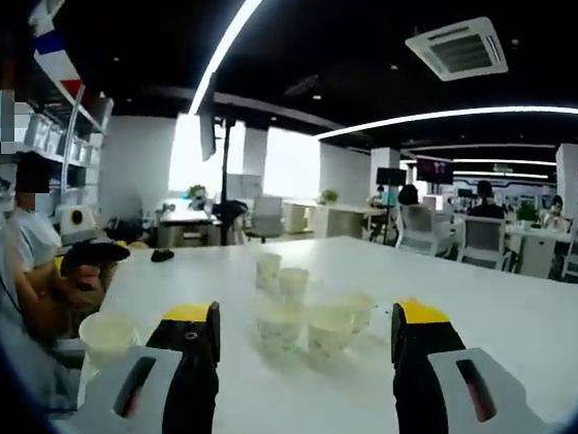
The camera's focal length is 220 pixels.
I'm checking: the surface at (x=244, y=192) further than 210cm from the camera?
yes

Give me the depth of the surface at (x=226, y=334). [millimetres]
roughly 346mm

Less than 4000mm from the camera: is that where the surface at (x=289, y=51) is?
yes

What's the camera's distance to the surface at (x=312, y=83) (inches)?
roughly 121.1in

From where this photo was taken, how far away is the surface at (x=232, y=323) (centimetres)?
roughly 38.4cm

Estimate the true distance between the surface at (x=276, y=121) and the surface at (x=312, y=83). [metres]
roughly 2.405m

